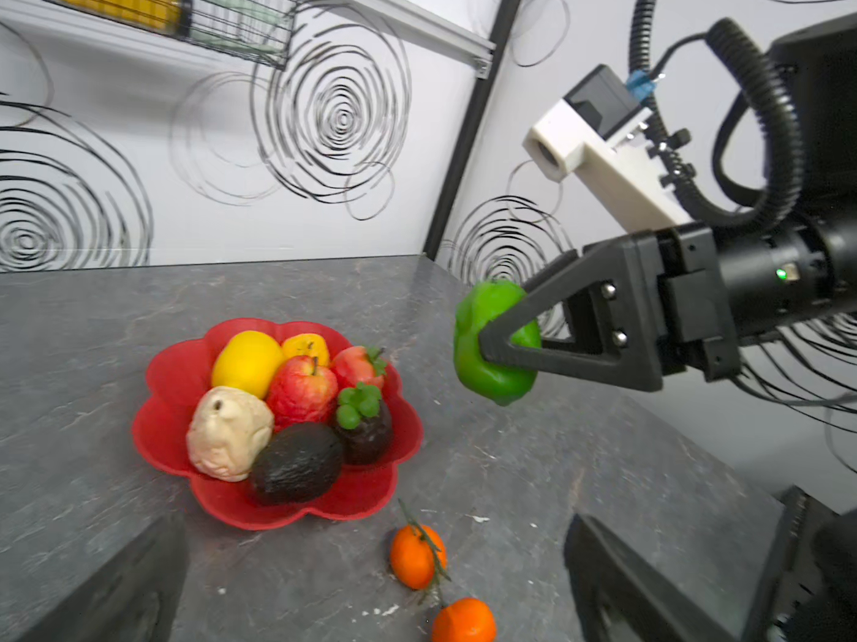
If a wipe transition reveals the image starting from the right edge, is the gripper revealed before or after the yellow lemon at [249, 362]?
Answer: Before.
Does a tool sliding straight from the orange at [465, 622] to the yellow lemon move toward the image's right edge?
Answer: No.
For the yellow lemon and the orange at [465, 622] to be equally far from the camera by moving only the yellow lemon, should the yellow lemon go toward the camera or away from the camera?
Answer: Toward the camera.
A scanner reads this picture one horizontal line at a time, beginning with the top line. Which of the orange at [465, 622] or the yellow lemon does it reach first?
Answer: The yellow lemon.
